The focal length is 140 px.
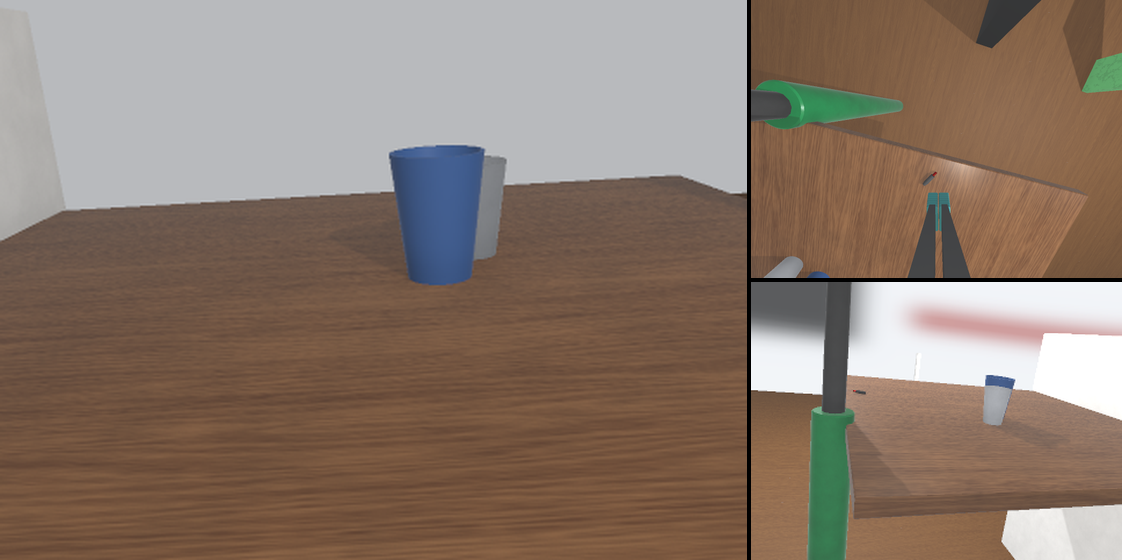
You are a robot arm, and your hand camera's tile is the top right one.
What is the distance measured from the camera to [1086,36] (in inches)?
42.69

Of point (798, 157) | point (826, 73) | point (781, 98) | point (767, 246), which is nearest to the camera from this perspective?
point (781, 98)

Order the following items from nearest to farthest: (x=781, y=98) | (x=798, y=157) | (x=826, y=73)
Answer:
(x=781, y=98)
(x=798, y=157)
(x=826, y=73)

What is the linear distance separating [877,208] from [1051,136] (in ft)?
4.83

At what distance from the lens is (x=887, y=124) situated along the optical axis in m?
1.20

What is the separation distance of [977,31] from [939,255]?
1.33 m

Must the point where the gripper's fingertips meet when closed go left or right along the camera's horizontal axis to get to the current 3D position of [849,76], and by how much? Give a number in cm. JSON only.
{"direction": "left", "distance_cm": 67.5}

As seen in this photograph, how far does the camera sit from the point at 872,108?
0.57 meters

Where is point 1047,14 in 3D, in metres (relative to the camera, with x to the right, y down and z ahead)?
(0.813, -0.910, 1.045)

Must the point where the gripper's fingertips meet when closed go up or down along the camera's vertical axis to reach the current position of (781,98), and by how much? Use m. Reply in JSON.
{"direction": "up", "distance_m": 0.122}

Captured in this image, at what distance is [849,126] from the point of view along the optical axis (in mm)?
1194

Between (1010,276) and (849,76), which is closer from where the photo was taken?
(1010,276)

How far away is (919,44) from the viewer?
1070mm

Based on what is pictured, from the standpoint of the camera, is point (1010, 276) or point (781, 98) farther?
point (1010, 276)

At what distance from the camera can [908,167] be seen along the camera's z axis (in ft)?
1.05

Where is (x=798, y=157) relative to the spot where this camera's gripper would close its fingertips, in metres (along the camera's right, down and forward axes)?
(-0.297, -0.012, 0.192)

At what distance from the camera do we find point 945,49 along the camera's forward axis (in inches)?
42.56

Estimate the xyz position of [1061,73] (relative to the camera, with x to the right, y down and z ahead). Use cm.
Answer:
(99.2, -52.2, 113.9)

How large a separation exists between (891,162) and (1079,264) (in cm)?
250.7

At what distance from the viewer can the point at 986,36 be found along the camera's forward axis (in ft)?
3.13

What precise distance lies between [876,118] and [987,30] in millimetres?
996

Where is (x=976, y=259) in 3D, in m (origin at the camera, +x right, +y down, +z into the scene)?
(0.108, 0.323, 0.383)

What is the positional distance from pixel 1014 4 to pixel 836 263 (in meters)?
1.15

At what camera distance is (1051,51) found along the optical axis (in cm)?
110.1

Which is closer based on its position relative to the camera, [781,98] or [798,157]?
[781,98]

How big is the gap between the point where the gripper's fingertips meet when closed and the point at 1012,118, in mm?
1285

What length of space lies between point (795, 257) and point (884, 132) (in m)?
0.92
